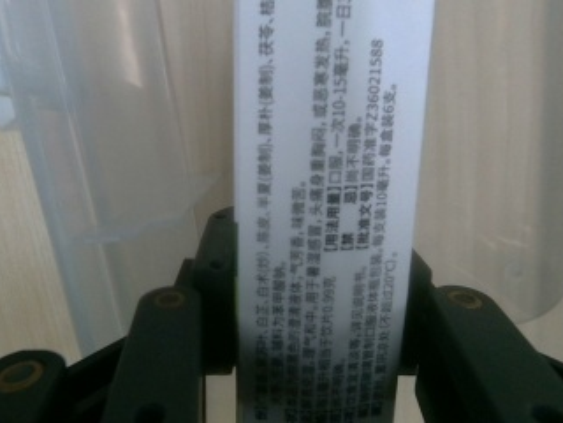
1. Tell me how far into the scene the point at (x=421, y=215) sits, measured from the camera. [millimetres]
Estimated at 184 mm.
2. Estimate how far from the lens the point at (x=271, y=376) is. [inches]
2.8 in from the camera.
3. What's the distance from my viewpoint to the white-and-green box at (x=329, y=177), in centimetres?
I'd say 6.3 cm.
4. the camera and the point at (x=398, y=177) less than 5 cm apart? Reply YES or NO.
NO
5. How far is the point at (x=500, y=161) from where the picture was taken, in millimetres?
181 mm.
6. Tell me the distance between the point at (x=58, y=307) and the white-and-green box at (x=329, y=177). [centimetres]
About 17.9 cm.
